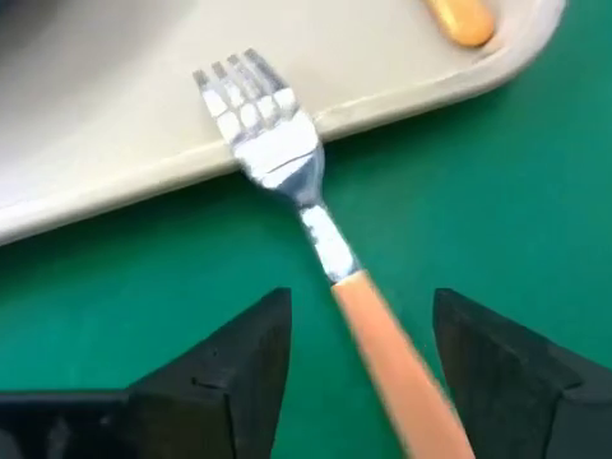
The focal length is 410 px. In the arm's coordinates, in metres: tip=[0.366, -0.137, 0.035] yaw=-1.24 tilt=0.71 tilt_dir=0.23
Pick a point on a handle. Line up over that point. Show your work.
Handle: pixel (420, 409)
Going straight down, the gripper lands at: (345, 328)
Offset right in the picture ≈ 0.024 m
Offset up in the picture ≈ -0.027 m
Picture right, in the arm's axes = (cos(yaw), sin(yaw)) = (cos(-1.24), sin(-1.24)) = (0.325, -0.946)
Picture up, in the arm's axes = (-sin(yaw), cos(yaw)) = (0.946, 0.325)
Move = offset right × picture right + offset up × picture up = 0.024 × (0.325, -0.946) + (-0.027) × (0.946, 0.325) = (-0.018, -0.031) m
Target = tip + move = (0.366, -0.137) + (-0.018, -0.031) = (0.348, -0.168) m
Length of the move = √((-0.018)² + (-0.031)²) = 0.036 m
Lined up to begin with (within 0.02 m)? 0.036 ≥ 0.02, so no
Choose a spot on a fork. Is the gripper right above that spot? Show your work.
Fork: pixel (264, 123)
Going straight down, the gripper lands at: (345, 328)
Offset right in the picture ≈ -0.031 m
Offset up in the picture ≈ 0.071 m
Picture right, in the arm's axes = (cos(yaw), sin(yaw)) = (cos(-1.24), sin(-1.24)) = (0.325, -0.946)
Picture up, in the arm's axes = (-sin(yaw), cos(yaw)) = (0.946, 0.325)
Move = offset right × picture right + offset up × picture up = -0.031 × (0.325, -0.946) + 0.071 × (0.946, 0.325) = (0.057, 0.052) m
Target = tip + move = (0.366, -0.137) + (0.057, 0.052) = (0.423, -0.085) m
Length of the move = √(0.057² + 0.052²) = 0.077 m
Lined up (within 0.02 m)? 0.077 ≥ 0.02, so no
